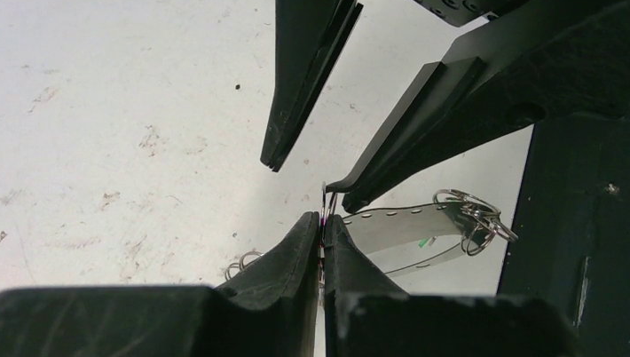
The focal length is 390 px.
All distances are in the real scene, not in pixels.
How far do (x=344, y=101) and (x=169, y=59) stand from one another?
0.208 m

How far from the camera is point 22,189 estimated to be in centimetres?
38.2

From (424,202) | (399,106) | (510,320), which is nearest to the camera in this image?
(510,320)

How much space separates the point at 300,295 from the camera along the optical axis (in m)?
0.084

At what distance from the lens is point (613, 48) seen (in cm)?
6.1

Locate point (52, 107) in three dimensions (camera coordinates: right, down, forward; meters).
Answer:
(-0.281, -0.076, 0.425)

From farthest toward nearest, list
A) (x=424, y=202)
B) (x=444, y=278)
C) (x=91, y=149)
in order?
(x=91, y=149), (x=424, y=202), (x=444, y=278)

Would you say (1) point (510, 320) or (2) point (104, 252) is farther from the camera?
(2) point (104, 252)

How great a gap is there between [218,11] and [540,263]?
0.443 metres

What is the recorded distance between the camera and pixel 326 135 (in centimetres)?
38.1

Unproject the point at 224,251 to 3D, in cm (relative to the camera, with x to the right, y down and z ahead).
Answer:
(-7.7, 6.3, 33.7)

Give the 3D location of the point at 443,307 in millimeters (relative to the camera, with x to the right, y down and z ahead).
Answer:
(11, 11, 32)

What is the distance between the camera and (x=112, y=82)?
17.13 inches

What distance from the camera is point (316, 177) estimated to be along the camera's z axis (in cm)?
36.1

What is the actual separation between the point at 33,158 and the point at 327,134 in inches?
11.65

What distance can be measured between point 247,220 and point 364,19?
27.1 cm

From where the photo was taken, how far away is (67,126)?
412 mm

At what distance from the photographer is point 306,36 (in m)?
0.097

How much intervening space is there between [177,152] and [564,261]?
365 millimetres

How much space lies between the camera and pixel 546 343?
0.029 meters

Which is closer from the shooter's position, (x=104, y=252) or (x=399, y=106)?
(x=399, y=106)
